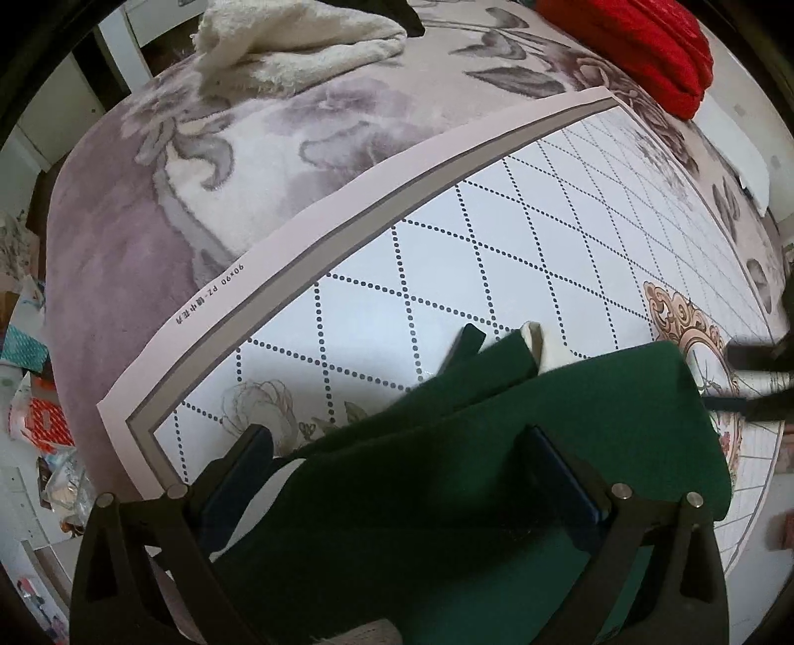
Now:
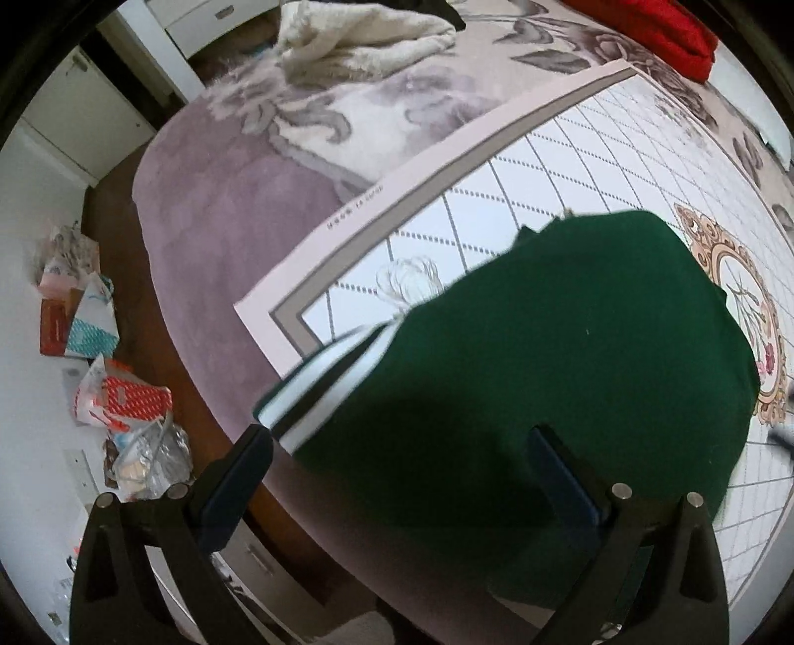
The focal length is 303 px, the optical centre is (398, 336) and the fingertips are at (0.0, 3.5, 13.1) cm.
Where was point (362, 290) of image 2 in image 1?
[207, 417]
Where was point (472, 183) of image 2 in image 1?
[360, 264]
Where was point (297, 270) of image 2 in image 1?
[146, 376]
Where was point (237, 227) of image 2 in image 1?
[102, 300]
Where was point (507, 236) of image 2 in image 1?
[395, 352]
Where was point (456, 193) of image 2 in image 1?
[335, 280]
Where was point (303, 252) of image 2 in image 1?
[152, 353]
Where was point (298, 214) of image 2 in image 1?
[153, 296]
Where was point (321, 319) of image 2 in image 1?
[171, 442]
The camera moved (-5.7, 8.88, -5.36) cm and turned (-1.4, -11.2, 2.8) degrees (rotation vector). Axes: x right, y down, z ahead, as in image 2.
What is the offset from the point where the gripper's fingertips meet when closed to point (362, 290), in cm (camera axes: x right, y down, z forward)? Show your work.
In image 1: (207, 417)
Lens distortion: too large to triangulate
Depth ≈ 23.6 cm
Right of the camera = (x - centre x) * depth / focal length = (362 - 398) * 23.6 / 303 = -2.8 cm
Down from the camera = (y - centre y) * depth / focal length = (290 - 336) * 23.6 / 303 = -3.6 cm
Offset = (right, down, depth) - fingertips = (-2.8, -3.6, 23.6) - (0.0, 3.5, 13.1) = (-2.8, -7.1, 10.5) cm
Between the fingers? no
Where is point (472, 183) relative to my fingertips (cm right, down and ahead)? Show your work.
In image 1: (360, 264)
Lens distortion: too large to triangulate
Depth ≈ 24.7 cm
Right of the camera ≈ 6.8 cm
Down from the camera ≈ -14.0 cm
Offset = (right, down, depth) - fingertips = (6.8, -14.0, 24.7) - (0.0, 3.5, 13.1) = (6.8, -17.5, 11.6) cm
Between the fingers? no
